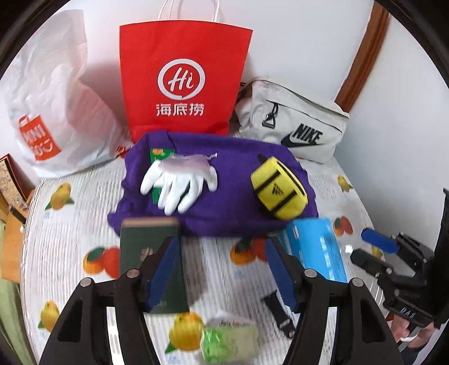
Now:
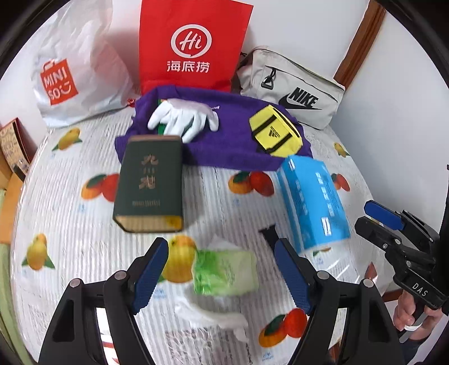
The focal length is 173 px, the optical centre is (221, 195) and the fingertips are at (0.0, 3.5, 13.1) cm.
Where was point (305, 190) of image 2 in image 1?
[308, 259]
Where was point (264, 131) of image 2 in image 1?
[267, 189]
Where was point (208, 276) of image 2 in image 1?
[215, 349]
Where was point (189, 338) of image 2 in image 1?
out of view
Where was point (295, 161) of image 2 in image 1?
[299, 227]
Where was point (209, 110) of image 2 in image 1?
[206, 166]
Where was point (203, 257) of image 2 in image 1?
[210, 334]
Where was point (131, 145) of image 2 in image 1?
[126, 231]
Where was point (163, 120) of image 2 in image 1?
[156, 183]
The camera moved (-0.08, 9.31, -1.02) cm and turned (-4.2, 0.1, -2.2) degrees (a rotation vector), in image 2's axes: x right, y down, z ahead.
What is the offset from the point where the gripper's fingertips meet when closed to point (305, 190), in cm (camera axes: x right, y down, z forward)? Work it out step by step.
Match in image 1: (308, 259)
Lens distortion: too large to triangulate
Depth ~ 23.4 cm
Right of the camera ~ 12.5 cm
Down from the camera ~ -0.7 cm
Offset = (right, down, depth) - fingertips = (12.5, -0.7, 23.4) - (0.0, 3.5, 13.1) = (12.5, -4.2, 10.3) cm
Would the fingertips close on that exact spot? no
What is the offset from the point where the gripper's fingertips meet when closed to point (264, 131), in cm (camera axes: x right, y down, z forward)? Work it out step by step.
Match in image 1: (267, 189)
Lens distortion: too large to triangulate
Depth ~ 31.0 cm
Right of the camera ~ 8.3 cm
Down from the camera ~ -12.3 cm
Offset = (right, down, depth) - fingertips = (8.3, -12.3, 31.0) - (0.0, 3.5, 13.1) = (8.3, -15.8, 17.9) cm
Would the fingertips close on that exact spot? no
